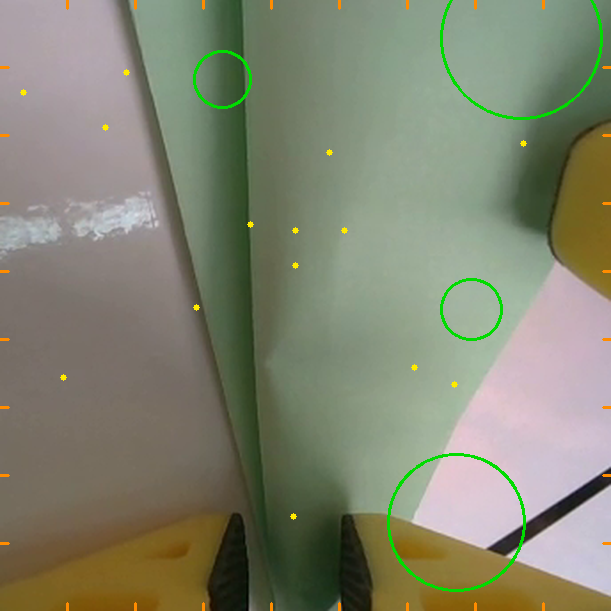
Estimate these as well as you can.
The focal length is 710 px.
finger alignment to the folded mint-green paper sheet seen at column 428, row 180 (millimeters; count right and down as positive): +18, -44
